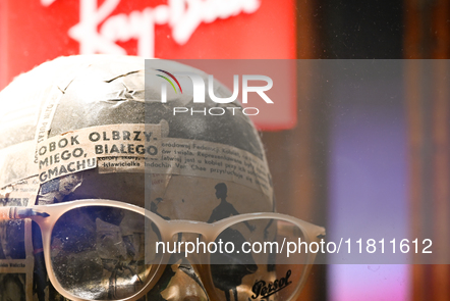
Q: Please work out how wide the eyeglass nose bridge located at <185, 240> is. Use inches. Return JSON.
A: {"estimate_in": 0.8}
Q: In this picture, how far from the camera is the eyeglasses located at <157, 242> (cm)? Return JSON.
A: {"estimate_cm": 37.8}
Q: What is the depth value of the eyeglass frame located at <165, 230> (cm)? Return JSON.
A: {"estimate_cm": 37.7}
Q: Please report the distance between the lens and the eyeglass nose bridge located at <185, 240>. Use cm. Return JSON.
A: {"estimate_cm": 38.2}
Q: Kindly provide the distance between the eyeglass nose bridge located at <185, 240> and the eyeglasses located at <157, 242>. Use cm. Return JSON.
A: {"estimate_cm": 1.4}
